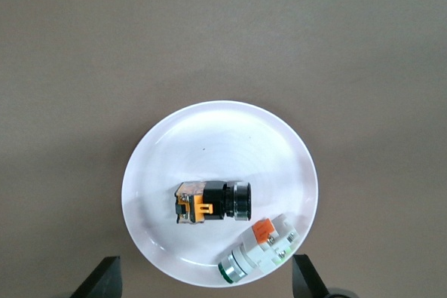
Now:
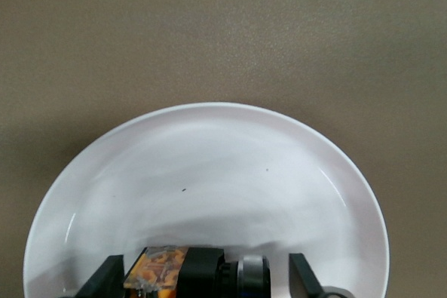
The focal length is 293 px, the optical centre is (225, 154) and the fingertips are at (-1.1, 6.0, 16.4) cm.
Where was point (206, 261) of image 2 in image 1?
[217, 184]
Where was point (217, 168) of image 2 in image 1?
[222, 137]
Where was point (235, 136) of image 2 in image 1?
[232, 119]
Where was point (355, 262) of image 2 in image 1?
[301, 188]
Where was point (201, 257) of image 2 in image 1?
[215, 183]
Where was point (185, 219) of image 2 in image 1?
[204, 166]
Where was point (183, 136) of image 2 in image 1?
[202, 119]
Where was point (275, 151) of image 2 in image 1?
[254, 127]
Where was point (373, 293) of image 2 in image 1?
[310, 202]
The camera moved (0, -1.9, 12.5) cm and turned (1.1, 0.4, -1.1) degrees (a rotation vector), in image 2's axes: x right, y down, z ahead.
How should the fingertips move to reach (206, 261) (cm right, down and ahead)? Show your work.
Match in image 1: (217, 184)
Lens distortion: small
Corrected for the turn = (217, 184) rotated by (-1.1, -0.4, 1.1) degrees = (214, 190)
Disparity in y = 190 - 261 = -71 px
Pixels from centre = 190 - 154 = 36 px
Depth = (focal length * move down - pixels from centre * move ahead) / disparity = (293 * (-1.9) - 36 * 12.5) / (-71) = (-556.7 - 450) / (-71) = -1006.7 / (-71) = 14.2 cm
Right of the camera = (x - centre x) * depth / focal length = (206 - 225) * 14.2 / 293 = -0.9 cm
Down from the camera = (y - centre y) * depth / focal length = (261 - 154) * 14.2 / 293 = 5.2 cm
From the fingertips = (right, down, depth) - fingertips = (-0.9, 5.2, 14.2) - (-1.1, 6.0, 16.4) = (0.2, -0.8, -2.2) cm
Between the fingers? yes
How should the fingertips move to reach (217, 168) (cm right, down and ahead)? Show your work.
Match in image 1: (222, 137)
Lens distortion: small, but the point shifts too little to triangulate reliably
Depth ~ 15.3 cm
Right of the camera = (x - centre x) * depth / focal length = (217 - 225) * 15.3 / 293 = -0.4 cm
Down from the camera = (y - centre y) * depth / focal length = (168 - 154) * 15.3 / 293 = 0.7 cm
From the fingertips = (right, down, depth) - fingertips = (-0.4, 0.7, 15.3) - (-1.1, 6.0, 16.4) = (0.7, -5.3, -1.1) cm
Between the fingers? no
